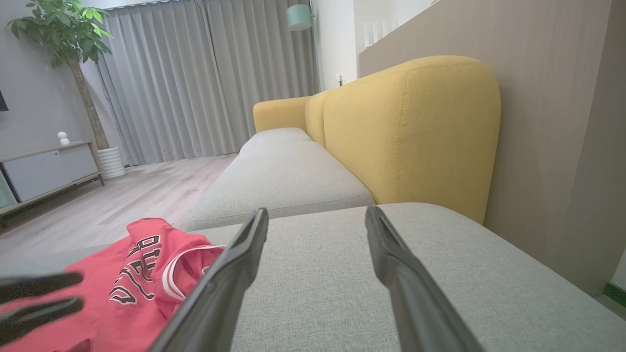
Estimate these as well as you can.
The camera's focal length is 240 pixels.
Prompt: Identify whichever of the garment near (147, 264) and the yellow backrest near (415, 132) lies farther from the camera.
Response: yellow backrest

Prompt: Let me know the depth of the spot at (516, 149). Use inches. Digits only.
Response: 24.7

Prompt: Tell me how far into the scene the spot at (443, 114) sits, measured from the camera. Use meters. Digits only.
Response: 0.605

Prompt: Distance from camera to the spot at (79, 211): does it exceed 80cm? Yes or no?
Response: yes

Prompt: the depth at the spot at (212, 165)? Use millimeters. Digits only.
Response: 3034

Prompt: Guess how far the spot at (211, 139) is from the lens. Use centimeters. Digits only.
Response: 363.3

